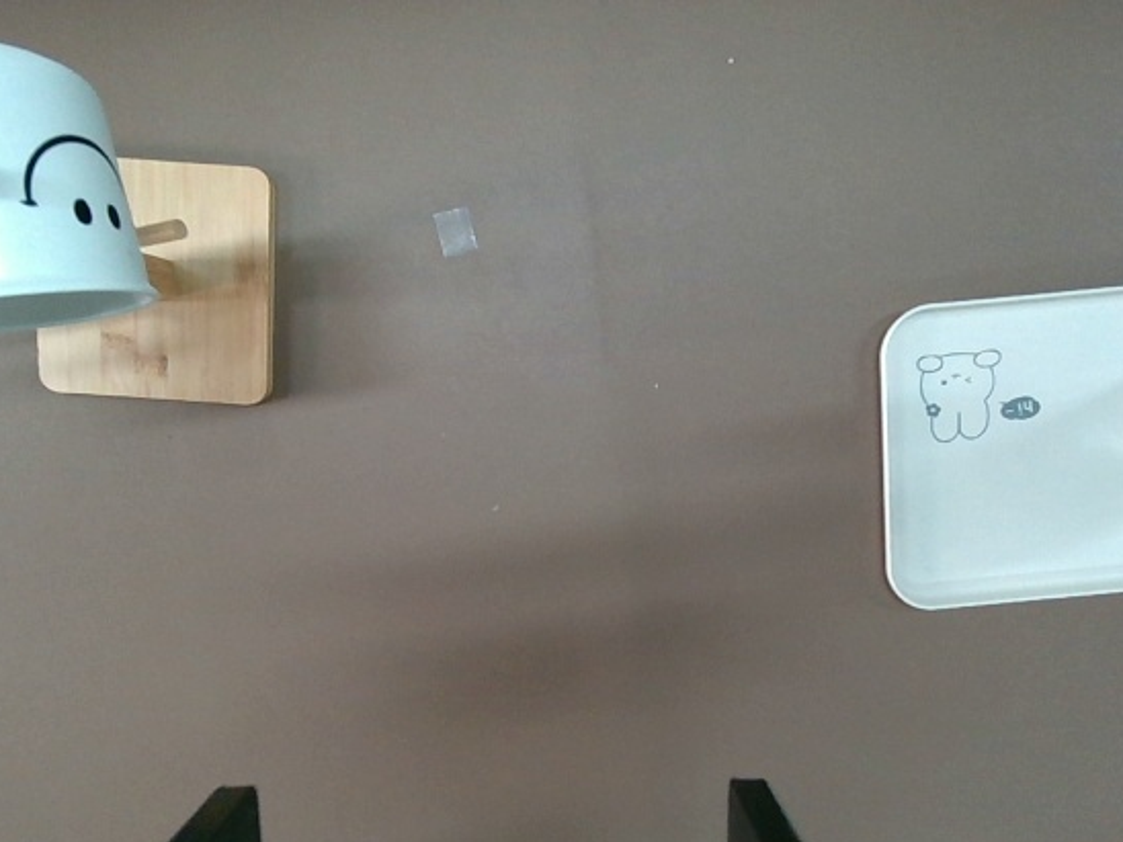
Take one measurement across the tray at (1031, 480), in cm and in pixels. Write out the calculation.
True size: about 21.8 cm
Edge pixels: (1038, 296), (1047, 597)
Size in pixels = sqrt((1047 - 1038)^2 + (597 - 296)^2) = 301 px
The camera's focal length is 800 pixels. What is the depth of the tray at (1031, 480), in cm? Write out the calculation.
Distance = focal length * true size / size in pixels = 800 * 21.8 / 301 = 57.9 cm
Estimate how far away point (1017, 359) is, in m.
0.555
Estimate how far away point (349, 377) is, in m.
0.559
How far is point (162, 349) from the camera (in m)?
0.545
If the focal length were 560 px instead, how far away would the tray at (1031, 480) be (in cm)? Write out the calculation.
Distance = focal length * true size / size in pixels = 560 * 21.8 / 301 = 40.6 cm
